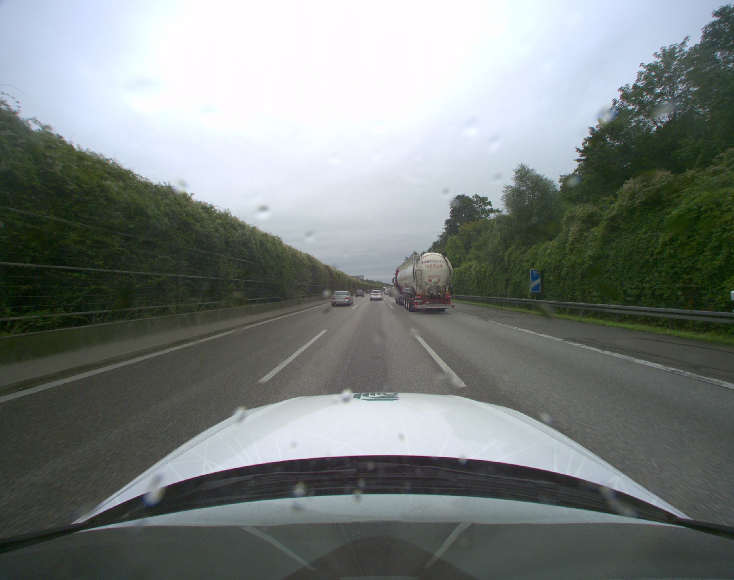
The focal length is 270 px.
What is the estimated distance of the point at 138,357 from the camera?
21.0 feet

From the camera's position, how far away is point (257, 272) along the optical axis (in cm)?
1554

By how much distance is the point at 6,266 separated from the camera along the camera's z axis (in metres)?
5.14

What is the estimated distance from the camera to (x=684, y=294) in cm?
1046

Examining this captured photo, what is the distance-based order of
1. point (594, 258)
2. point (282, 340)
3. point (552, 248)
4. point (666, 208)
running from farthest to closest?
point (552, 248) → point (594, 258) → point (666, 208) → point (282, 340)

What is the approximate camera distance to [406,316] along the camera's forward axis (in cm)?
1538

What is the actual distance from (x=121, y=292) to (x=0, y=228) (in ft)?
8.61

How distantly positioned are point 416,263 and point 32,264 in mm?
13812

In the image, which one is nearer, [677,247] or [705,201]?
[705,201]

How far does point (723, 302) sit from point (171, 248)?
18488 millimetres

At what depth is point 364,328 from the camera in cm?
1096

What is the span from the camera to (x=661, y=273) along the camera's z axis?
429 inches

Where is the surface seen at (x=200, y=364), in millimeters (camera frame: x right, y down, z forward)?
(-3583, 1578, 5740)

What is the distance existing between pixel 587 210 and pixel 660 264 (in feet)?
18.9

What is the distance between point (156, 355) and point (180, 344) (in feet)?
4.04

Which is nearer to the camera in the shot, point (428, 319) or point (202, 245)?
point (202, 245)

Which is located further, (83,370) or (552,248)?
(552,248)

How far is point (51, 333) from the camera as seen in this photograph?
5.16 meters

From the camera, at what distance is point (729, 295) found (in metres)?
8.87

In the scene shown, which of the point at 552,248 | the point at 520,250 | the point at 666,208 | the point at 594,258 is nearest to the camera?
the point at 666,208

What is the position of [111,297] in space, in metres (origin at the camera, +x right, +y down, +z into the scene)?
(-6.57, 0.23, 6.93)

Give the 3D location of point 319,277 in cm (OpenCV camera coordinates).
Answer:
(-610, -118, 3182)

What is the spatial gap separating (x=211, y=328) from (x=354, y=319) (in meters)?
6.60
